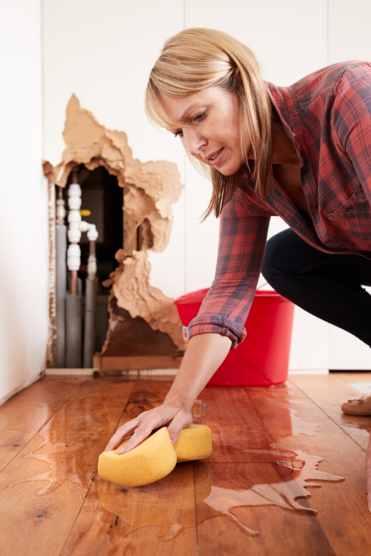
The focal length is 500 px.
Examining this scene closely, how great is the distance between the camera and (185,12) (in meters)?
2.49

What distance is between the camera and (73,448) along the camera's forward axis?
1.29 m

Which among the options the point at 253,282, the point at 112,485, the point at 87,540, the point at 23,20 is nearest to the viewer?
the point at 87,540

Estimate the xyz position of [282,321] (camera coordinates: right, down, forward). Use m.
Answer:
(0.42, 0.19, 2.16)

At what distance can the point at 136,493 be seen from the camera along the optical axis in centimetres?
102

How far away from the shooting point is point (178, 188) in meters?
2.50

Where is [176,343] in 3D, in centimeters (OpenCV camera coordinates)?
(-4, 33, 250)

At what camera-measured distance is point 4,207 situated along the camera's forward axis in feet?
6.17

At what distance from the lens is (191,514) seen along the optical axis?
910 millimetres

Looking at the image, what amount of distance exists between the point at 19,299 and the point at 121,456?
1.25m

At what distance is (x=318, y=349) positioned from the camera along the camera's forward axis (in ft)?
8.20

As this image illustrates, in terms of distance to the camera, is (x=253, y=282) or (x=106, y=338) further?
(x=106, y=338)

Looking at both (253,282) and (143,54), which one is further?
(143,54)

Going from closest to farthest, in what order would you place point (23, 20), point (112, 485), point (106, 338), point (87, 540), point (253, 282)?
point (87, 540)
point (112, 485)
point (253, 282)
point (23, 20)
point (106, 338)

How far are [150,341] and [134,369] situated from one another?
0.53ft

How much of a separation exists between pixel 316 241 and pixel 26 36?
5.47ft

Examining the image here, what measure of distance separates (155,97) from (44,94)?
5.18 feet

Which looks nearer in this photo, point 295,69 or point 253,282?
point 253,282

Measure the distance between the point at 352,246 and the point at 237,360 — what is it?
98cm

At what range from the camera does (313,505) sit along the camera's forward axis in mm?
950

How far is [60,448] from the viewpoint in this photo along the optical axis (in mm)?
1298

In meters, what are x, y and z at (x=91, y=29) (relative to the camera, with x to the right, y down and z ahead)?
(-0.47, -1.23, 2.48)

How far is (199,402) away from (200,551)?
3.47ft
